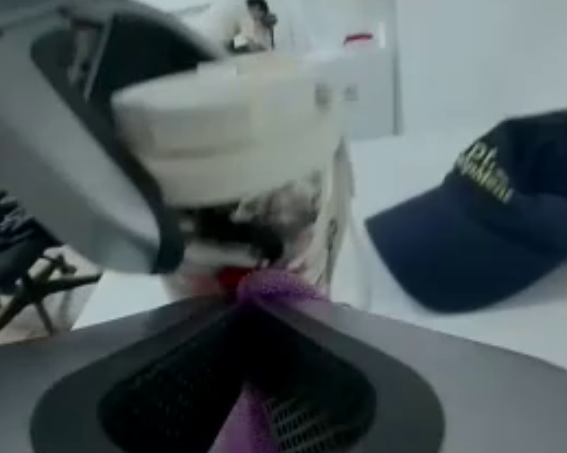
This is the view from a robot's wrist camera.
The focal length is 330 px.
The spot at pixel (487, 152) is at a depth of 24 centimetres.
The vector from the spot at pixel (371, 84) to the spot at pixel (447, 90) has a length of 33 centimetres.
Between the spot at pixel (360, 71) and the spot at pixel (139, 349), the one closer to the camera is the spot at pixel (139, 349).
